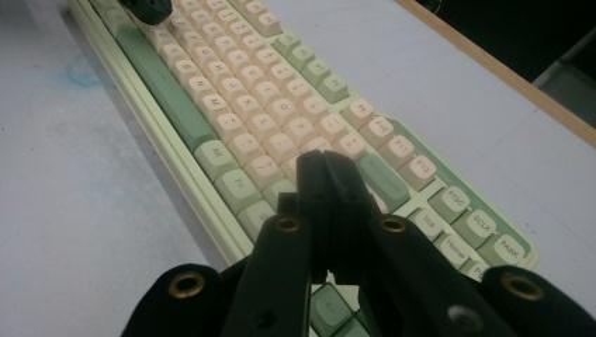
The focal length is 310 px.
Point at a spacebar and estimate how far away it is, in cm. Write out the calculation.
Location: (196, 131)
Edge pixels: (152, 94), (174, 79)
Apparent size = sqrt((174 - 152)^2 + (94 - 79)^2) = 27 px
Actual size ≈ 1.7 cm
Depth = focal length * actual size / apparent size = 310 * 1.7 / 27 = 19.5 cm
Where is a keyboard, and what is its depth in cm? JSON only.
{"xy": [241, 101], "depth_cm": 19.9}
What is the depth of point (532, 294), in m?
0.06
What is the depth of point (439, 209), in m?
0.18
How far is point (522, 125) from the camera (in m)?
0.32
